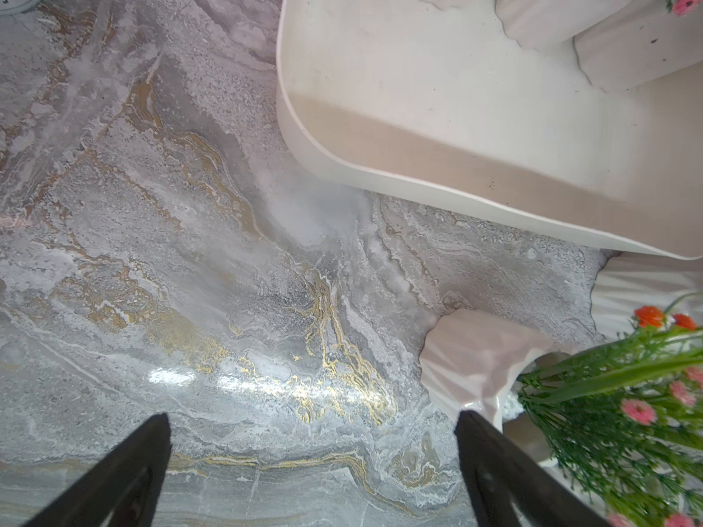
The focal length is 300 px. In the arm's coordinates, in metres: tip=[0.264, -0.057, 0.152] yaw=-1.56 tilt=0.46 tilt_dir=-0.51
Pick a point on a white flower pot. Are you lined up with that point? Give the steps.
White flower pot: at (639, 280)
Where the gripper would land: (272, 314)
Offset right in the image ≈ 0.330 m
Offset up in the image ≈ 0.017 m
Image right, in the arm's axes = (cos(yaw), sin(yaw)) = (cos(-1.56), sin(-1.56)) = (0.011, -1.000)
Image up, in the arm's axes = (-sin(yaw), cos(yaw)) = (1.000, 0.011)
Move = offset right × image right + offset up × image up = 0.330 × (0.011, -1.000) + 0.017 × (1.000, 0.011) = (0.021, -0.330) m
New position = tip + move = (0.264, -0.057) + (0.021, -0.330) = (0.285, -0.387) m
Length of the move = √(0.021² + (-0.330)²) = 0.331 m
Lined up (within 0.02 m)? 0.331 ≥ 0.02, so no
